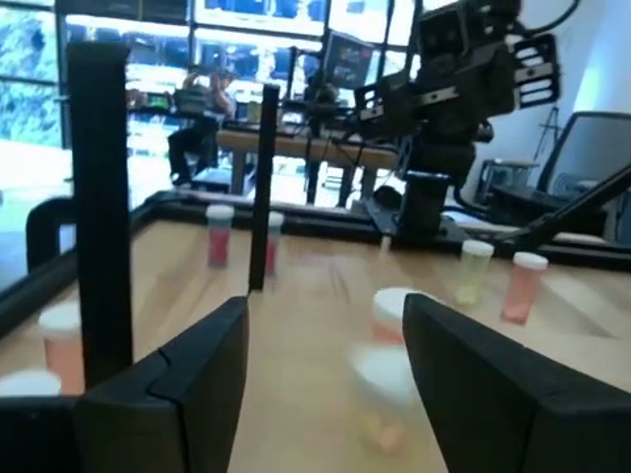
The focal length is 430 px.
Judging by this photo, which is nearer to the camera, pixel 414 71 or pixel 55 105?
pixel 414 71

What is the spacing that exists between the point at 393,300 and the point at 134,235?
39.2cm

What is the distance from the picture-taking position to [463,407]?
78mm

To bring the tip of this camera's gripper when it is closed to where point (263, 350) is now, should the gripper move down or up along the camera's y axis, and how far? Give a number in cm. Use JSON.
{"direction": "down", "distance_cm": 5.2}

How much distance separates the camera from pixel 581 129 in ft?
8.01

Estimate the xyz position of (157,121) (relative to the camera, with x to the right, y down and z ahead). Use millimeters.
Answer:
(-1261, -914, 3310)

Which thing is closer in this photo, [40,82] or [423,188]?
[423,188]

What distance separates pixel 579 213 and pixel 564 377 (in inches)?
23.13

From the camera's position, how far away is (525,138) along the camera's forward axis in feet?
12.06

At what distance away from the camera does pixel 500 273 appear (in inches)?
20.54

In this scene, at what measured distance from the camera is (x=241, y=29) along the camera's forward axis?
3466 millimetres

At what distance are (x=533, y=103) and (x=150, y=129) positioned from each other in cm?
337.2

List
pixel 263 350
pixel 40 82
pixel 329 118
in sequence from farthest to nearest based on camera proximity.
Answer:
pixel 40 82, pixel 329 118, pixel 263 350

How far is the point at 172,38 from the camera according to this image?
339.0 centimetres

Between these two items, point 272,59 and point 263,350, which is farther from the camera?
point 272,59

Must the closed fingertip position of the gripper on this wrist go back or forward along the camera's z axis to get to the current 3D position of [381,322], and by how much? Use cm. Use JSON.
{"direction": "forward", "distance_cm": 5.0}

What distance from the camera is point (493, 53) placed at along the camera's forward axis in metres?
0.37

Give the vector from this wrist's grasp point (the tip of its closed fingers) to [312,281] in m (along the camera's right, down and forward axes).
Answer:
(-0.006, 0.024, 0.306)

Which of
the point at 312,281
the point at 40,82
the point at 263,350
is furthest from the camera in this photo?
the point at 40,82

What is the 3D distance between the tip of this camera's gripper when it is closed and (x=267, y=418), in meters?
0.12

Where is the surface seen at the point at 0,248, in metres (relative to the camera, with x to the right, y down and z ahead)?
(-1.510, 0.060, 1.928)

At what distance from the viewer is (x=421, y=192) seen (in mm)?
557

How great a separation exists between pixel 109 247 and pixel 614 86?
3.69 meters

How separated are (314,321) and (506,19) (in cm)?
31.6

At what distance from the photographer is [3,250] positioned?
191.6 cm

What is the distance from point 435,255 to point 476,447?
0.49 m

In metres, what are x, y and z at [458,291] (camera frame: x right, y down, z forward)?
(0.139, 0.054, 0.426)
